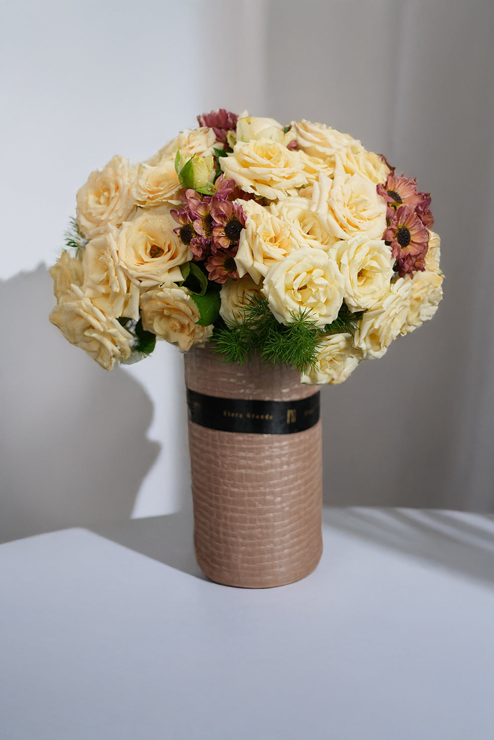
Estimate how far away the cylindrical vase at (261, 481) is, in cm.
82.9
